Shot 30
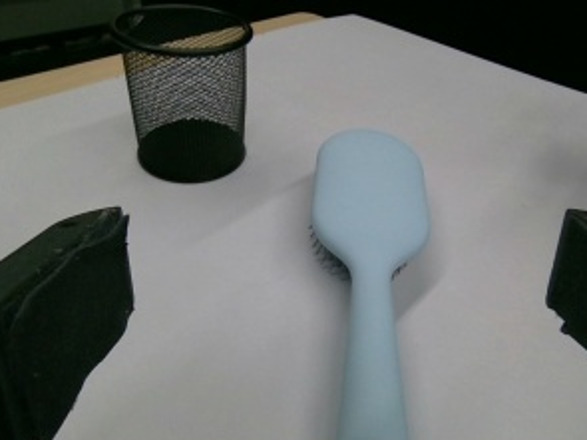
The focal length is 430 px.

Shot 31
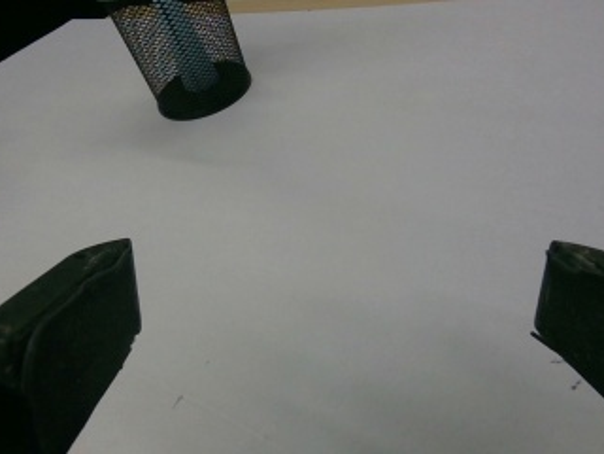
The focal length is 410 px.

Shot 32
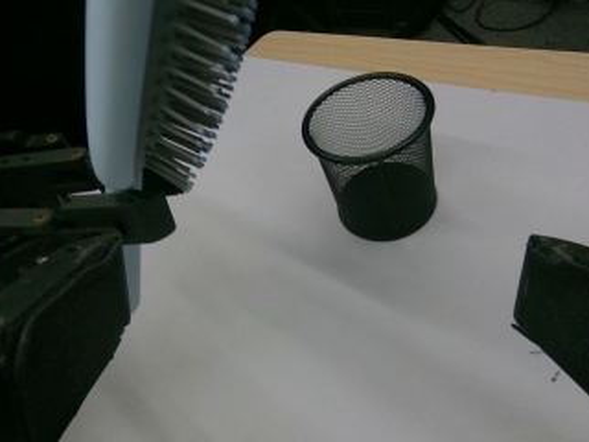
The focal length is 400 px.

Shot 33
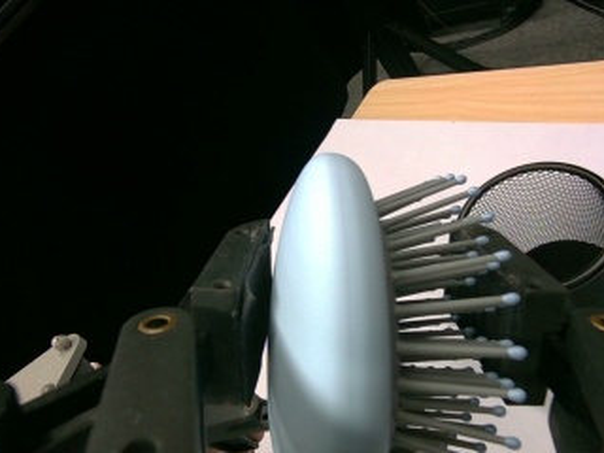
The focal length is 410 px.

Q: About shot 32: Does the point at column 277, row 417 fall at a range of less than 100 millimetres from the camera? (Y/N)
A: N
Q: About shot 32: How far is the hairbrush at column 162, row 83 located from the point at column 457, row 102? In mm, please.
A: 351
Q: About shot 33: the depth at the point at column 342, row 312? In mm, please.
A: 65
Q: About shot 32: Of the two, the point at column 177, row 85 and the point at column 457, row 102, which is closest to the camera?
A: point at column 177, row 85
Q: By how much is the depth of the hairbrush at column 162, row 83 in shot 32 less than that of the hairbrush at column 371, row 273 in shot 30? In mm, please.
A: 114
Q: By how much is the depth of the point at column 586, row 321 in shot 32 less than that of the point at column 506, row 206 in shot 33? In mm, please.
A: 196
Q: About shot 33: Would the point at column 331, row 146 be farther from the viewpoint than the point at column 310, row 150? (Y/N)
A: N
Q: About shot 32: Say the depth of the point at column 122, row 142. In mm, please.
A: 115
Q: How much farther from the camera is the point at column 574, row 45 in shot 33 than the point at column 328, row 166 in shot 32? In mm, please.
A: 961
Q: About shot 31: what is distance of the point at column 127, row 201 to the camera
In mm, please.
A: 272
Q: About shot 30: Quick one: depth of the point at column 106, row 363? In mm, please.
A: 211
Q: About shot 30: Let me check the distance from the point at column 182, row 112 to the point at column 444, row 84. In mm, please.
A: 332
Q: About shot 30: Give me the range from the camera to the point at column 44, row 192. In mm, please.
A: 302
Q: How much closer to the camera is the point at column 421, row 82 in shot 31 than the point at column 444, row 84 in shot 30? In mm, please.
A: 200
